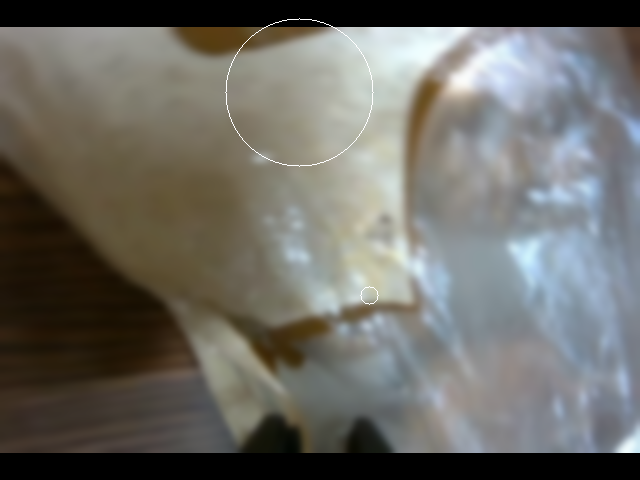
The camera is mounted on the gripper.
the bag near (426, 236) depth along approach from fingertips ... 38mm
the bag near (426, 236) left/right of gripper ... Right
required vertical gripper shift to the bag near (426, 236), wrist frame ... 31mm up
